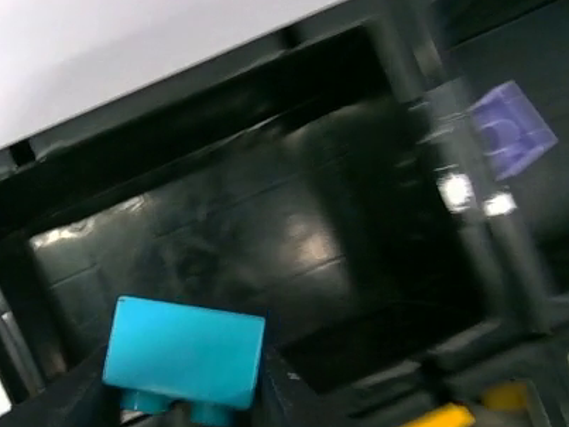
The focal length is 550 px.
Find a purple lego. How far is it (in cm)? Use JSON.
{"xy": [516, 135], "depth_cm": 22.2}
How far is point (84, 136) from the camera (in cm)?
16.6
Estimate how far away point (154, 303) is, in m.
0.120
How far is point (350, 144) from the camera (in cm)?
22.7
